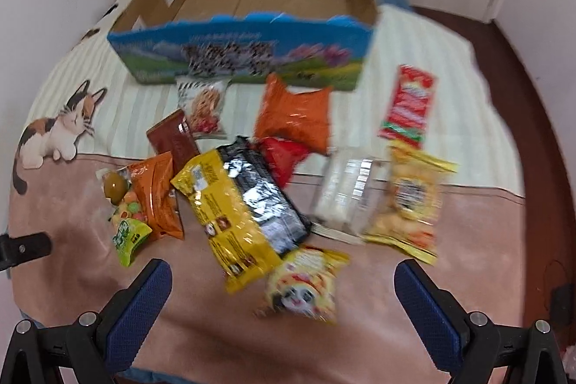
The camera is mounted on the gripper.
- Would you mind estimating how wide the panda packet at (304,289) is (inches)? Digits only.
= 2.9
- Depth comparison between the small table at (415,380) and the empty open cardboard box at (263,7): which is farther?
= empty open cardboard box
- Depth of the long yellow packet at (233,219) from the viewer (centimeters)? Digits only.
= 30.1
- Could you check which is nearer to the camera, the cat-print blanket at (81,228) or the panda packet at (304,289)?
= panda packet
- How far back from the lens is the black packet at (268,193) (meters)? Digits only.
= 0.311
